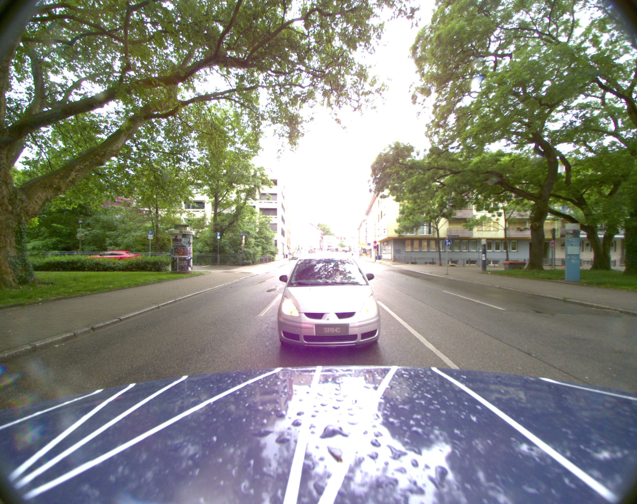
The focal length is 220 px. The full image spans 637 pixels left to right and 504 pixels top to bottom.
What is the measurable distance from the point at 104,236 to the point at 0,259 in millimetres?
22930

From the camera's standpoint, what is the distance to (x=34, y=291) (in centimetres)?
734

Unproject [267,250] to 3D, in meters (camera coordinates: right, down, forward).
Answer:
(-7.58, -0.56, 32.40)

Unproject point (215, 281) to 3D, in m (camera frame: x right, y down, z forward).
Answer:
(-5.99, 1.53, 12.86)

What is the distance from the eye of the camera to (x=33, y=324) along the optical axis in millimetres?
5097

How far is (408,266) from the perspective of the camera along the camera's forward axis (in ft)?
80.1

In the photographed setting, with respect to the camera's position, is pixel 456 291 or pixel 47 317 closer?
pixel 47 317

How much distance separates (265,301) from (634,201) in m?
19.6

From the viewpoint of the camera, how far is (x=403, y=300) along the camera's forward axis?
7.56 metres

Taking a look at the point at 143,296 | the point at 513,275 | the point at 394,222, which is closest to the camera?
the point at 143,296

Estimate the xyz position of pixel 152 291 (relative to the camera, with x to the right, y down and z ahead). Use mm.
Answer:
(-6852, 1532, 9159)

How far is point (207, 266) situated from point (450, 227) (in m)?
33.5

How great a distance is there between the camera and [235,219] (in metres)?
24.7

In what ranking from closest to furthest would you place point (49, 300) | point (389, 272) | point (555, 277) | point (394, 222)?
point (49, 300) → point (555, 277) → point (389, 272) → point (394, 222)

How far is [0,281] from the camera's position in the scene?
670cm

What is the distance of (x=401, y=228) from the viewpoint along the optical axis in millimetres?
29577

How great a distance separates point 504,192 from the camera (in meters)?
18.1

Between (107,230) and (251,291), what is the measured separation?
85.3ft

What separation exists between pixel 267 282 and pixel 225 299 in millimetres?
4390

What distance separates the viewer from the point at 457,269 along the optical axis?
21.6 metres

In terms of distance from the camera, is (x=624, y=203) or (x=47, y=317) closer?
(x=47, y=317)

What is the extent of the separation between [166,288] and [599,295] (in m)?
17.3

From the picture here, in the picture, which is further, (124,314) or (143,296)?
(143,296)
